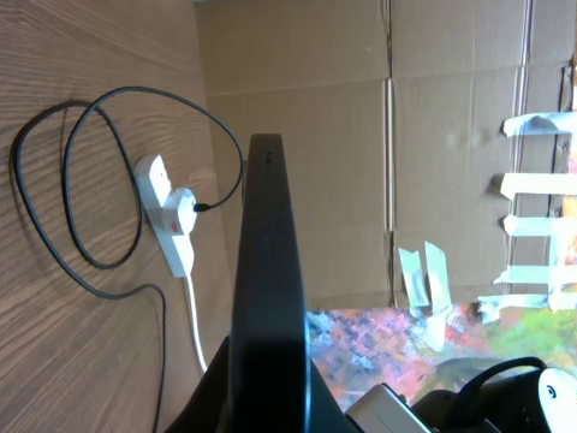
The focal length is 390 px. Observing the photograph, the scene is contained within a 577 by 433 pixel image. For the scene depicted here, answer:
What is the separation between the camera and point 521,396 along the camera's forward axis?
0.222m

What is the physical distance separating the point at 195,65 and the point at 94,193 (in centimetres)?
53.9

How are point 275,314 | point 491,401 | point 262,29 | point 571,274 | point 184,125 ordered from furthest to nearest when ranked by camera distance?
point 571,274
point 262,29
point 184,125
point 491,401
point 275,314

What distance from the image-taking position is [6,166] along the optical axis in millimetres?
278

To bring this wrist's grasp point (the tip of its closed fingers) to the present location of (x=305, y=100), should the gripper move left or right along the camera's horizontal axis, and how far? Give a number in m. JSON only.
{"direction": "right", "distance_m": 0.046}

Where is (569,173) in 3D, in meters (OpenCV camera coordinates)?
(0.667, -0.102, 0.956)

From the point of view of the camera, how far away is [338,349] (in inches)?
44.13

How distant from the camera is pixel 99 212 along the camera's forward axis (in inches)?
15.91

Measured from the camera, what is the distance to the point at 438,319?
108.4 cm

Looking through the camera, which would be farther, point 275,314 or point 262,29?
point 262,29

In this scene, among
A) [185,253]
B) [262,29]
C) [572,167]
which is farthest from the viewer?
[572,167]

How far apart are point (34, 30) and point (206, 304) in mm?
576

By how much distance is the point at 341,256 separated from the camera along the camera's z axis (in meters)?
1.033

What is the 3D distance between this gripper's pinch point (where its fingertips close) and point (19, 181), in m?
0.285

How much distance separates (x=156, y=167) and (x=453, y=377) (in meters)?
1.046

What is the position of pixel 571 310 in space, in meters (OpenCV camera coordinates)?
(0.751, 0.251, 1.067)

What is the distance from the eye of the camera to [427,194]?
0.982 metres

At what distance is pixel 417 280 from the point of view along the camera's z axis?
1049 millimetres

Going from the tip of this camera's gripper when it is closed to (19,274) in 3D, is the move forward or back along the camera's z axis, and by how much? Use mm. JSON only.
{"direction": "forward", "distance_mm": 189}

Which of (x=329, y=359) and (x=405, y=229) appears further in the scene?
(x=329, y=359)

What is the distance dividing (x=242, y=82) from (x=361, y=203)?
1.359 ft

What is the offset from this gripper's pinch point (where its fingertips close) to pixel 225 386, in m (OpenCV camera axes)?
(-0.005, -0.005, -0.029)

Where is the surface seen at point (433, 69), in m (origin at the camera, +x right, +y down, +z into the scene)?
(0.328, -0.335, 0.901)

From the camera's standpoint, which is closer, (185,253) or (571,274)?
(185,253)

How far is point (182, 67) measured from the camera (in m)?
0.748

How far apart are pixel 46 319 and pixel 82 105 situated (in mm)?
214

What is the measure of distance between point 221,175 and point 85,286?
2.097 feet
